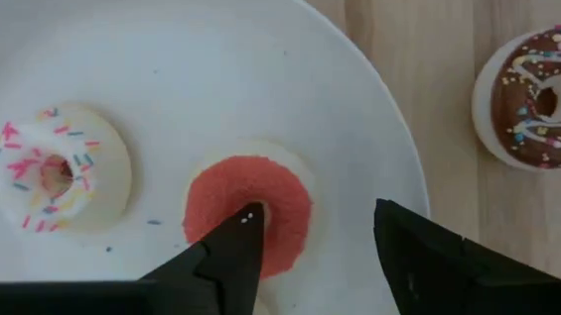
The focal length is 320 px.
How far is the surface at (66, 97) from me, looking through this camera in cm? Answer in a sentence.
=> It's about 12.6 centimetres away.
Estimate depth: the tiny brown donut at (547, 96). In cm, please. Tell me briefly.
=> Maybe 11.0 centimetres.
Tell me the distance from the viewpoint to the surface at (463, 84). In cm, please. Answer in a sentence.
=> It's about 12.0 centimetres away.
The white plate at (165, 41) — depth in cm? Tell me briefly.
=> Maybe 11.8 centimetres.
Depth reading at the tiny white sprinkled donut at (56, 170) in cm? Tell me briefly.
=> Looks like 11.8 centimetres.
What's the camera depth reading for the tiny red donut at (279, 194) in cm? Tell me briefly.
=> About 10.5 centimetres from the camera.
